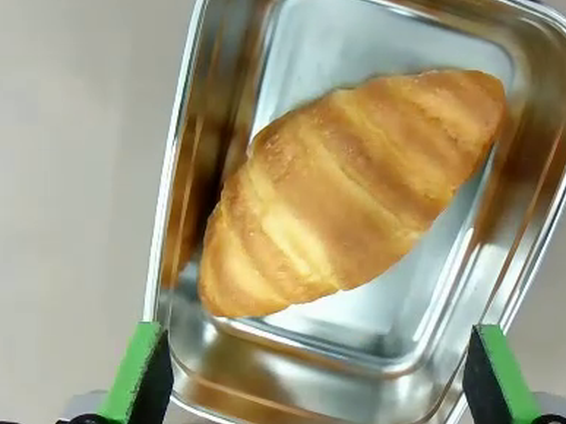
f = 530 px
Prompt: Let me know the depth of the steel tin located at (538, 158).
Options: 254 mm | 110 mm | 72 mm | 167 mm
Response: 167 mm

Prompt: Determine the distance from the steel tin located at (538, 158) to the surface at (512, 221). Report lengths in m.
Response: 0.025 m

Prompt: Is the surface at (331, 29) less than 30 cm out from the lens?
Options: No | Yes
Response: Yes

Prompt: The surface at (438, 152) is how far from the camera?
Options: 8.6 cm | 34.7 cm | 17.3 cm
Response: 17.3 cm

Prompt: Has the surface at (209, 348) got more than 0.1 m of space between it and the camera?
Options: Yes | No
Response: Yes

